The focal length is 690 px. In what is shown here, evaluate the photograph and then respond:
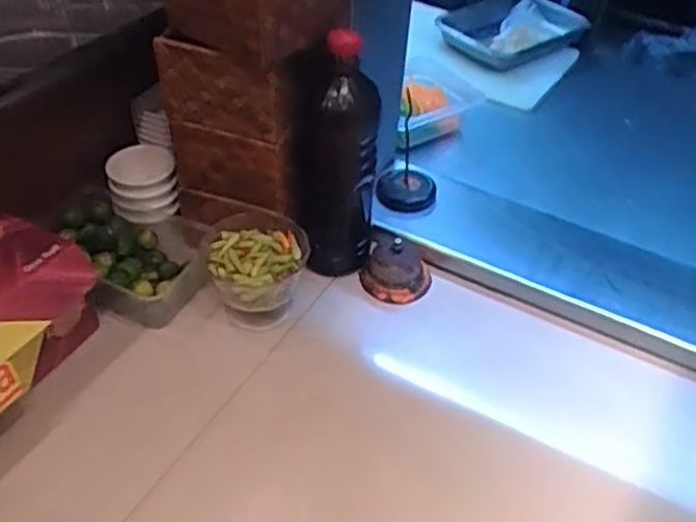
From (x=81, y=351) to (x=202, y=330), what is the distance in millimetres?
111

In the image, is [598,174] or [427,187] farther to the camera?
[598,174]

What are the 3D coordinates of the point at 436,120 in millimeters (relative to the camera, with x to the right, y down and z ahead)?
(129, -206, 1010)

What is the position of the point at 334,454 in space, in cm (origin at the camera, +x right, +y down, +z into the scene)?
(-1.2, 16.8, 59.8)

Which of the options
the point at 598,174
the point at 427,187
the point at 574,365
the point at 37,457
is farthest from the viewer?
the point at 598,174

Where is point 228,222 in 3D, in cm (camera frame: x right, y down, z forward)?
(-12.0, -3.9, 69.3)

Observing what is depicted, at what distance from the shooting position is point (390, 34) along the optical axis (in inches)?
28.80

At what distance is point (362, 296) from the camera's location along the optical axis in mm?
727

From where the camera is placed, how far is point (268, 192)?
2.241 ft

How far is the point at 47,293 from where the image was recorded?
584 mm

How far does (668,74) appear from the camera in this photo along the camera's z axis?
5.999ft

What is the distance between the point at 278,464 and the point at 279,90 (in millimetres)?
328

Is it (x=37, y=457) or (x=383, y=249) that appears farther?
(x=383, y=249)

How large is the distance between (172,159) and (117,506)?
362 millimetres

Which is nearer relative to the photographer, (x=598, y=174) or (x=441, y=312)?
(x=441, y=312)

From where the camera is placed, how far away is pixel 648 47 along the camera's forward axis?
1.85 metres

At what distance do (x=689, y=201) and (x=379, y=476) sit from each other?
2.105 ft

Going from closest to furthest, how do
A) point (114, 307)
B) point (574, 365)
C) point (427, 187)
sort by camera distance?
1. point (114, 307)
2. point (574, 365)
3. point (427, 187)

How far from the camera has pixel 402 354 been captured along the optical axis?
0.73 metres

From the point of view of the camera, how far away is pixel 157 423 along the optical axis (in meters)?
0.61

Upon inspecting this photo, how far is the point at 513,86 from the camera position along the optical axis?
3.741ft

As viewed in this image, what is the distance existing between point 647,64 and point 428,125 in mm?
1125

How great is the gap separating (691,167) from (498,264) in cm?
45.3
